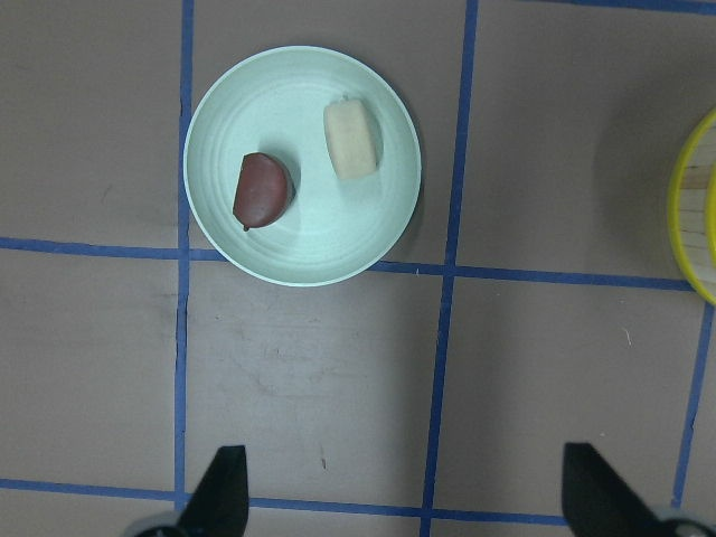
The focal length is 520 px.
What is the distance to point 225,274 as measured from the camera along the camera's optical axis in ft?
1.554

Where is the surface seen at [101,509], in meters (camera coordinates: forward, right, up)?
(0.508, -0.258, -0.239)

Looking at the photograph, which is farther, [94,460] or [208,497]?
[94,460]

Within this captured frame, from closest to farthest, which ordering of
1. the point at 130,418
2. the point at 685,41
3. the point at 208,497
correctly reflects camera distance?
1. the point at 208,497
2. the point at 685,41
3. the point at 130,418

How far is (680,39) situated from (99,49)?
0.501m

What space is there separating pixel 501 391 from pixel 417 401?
0.079m

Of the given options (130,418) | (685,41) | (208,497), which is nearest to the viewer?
(208,497)

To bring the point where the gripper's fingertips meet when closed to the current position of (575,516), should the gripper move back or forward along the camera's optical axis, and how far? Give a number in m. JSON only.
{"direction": "back", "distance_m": 0.023}

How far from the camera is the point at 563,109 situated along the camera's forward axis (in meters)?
0.450

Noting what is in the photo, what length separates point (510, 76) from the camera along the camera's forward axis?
0.447 meters

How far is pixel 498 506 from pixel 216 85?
465mm

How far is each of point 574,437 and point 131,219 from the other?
0.460m

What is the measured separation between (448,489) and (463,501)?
20 millimetres

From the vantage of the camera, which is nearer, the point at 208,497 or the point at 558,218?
the point at 208,497

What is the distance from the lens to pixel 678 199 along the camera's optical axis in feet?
1.465

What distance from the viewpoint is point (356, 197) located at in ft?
1.510

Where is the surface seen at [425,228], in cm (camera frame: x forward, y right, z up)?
(46.6, 5.7, 3.5)

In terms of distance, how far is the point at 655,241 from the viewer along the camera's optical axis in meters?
0.466

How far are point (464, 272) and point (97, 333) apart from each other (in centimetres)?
34.5

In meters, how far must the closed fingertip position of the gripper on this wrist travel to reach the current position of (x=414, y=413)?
0.342

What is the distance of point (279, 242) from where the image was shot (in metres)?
0.464

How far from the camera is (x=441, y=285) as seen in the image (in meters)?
0.474

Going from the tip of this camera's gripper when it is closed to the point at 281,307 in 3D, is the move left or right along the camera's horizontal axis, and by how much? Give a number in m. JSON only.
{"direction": "left", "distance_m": 0.087}

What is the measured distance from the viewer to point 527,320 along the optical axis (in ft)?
1.566

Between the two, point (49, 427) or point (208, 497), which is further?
point (49, 427)

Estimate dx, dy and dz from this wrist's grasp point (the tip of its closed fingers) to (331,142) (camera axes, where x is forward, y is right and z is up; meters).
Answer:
(0.273, -0.038, 0.163)

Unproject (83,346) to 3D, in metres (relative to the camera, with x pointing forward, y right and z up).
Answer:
(0.484, -0.262, -0.074)
